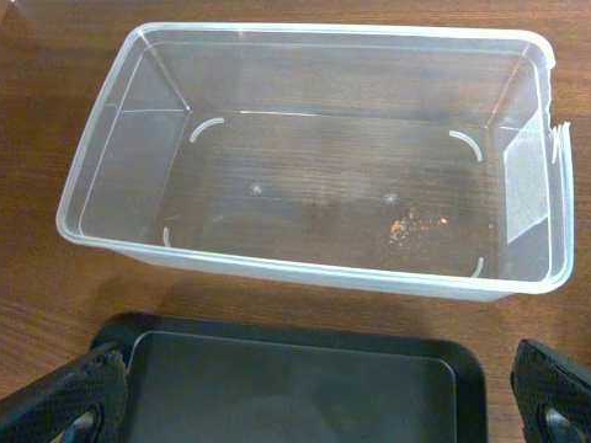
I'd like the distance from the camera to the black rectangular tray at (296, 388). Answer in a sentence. The black rectangular tray at (296, 388) sits about 29.6 centimetres away.
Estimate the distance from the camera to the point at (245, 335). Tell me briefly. Depth: 31.3 centimetres.
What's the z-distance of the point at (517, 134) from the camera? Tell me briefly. Roughly 28.8 centimetres.
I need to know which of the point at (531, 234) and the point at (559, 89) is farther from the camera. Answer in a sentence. The point at (559, 89) is the farther one.
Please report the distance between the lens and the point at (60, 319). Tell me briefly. 35.1 centimetres, roughly.
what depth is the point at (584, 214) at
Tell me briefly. Roughly 30.8 centimetres.
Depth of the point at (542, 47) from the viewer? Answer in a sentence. It's roughly 25.5 centimetres from the lens.
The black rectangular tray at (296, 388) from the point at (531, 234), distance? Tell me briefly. About 19.7 centimetres apart.
